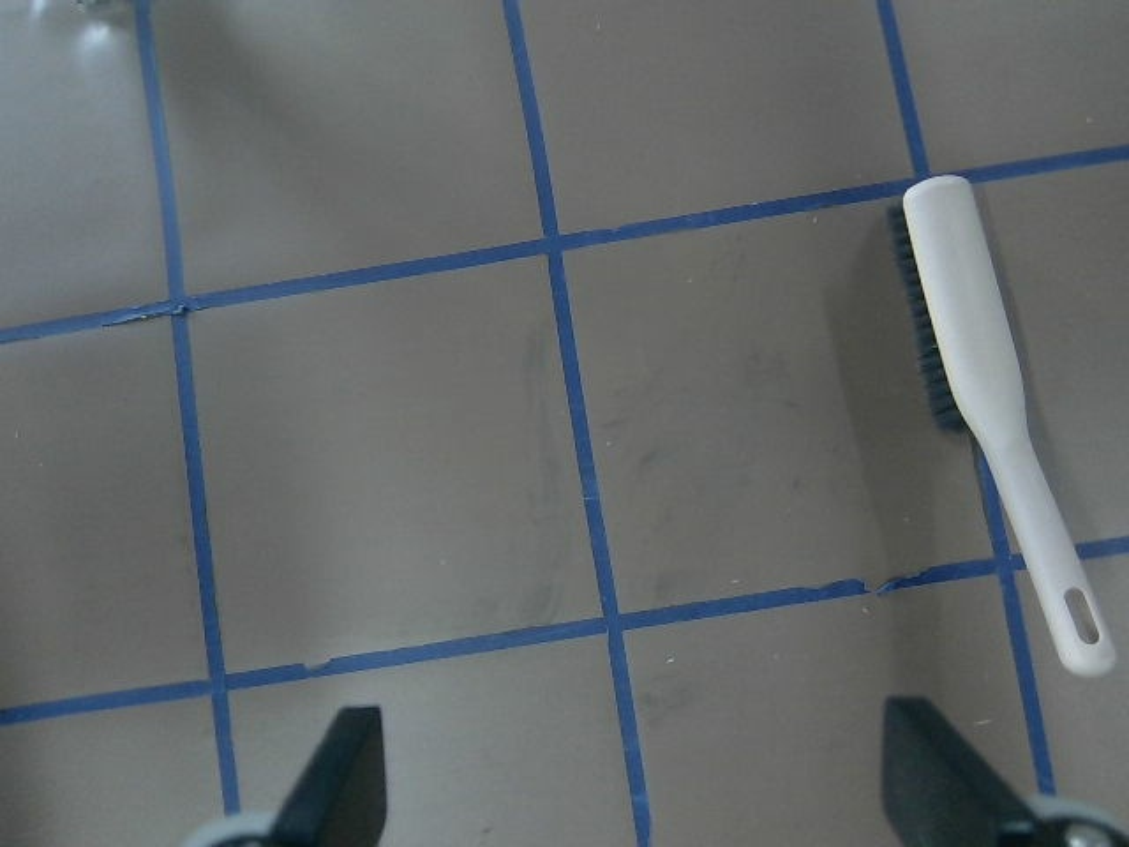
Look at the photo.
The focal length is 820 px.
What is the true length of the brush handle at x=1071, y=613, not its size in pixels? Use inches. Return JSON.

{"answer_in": 4.9}

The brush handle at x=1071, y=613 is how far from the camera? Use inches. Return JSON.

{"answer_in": 16.4}

